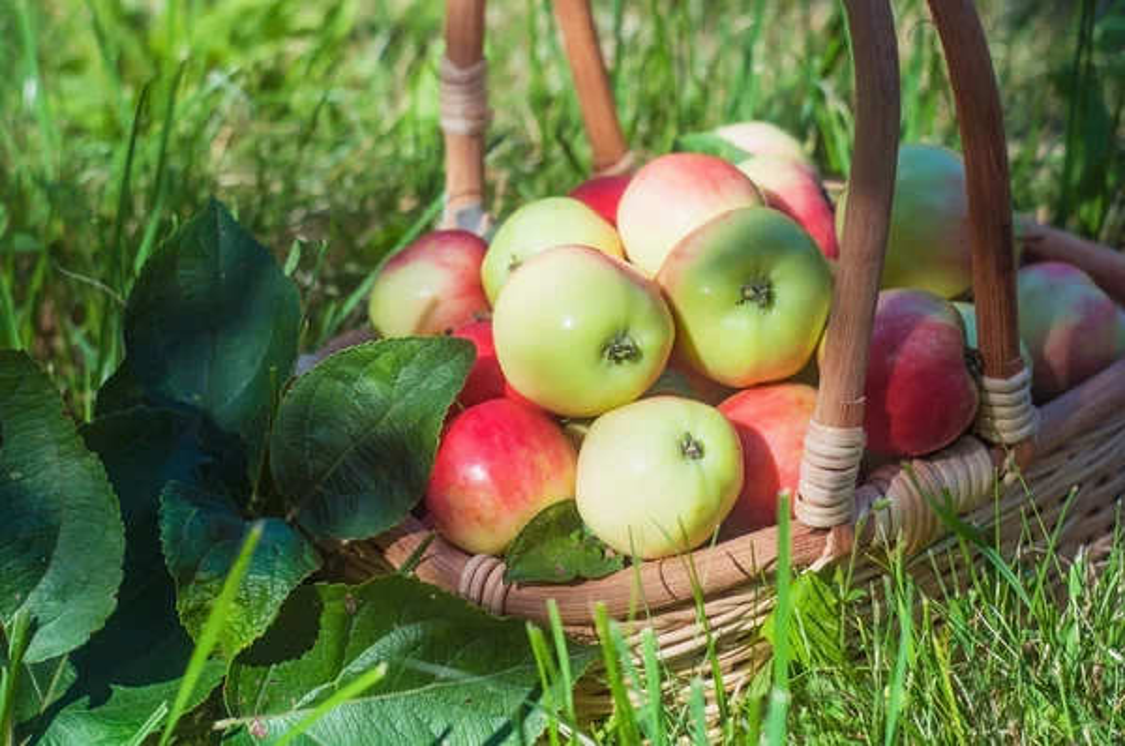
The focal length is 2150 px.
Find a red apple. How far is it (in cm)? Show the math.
Location: (915, 375)
Edge pixels: (914, 456), (917, 291)
Apparent span = √((917 - 914)² + (456 - 291)²) = 165 px
Physical span ≈ 6.2 cm
Distance from the camera = focal length × physical span / apparent span = 2150 × 6.2 / 165 = 80.8 cm
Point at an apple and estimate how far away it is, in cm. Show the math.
Location: (747, 297)
Edge pixels: (739, 387), (756, 207)
Apparent span = √((756 - 739)² + (387 - 207)²) = 181 px
Physical span ≈ 6.9 cm
Distance from the camera = focal length × physical span / apparent span = 2150 × 6.9 / 181 = 82.0 cm
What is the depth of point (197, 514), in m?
0.76
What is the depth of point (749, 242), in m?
0.81
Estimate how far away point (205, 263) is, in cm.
84.4
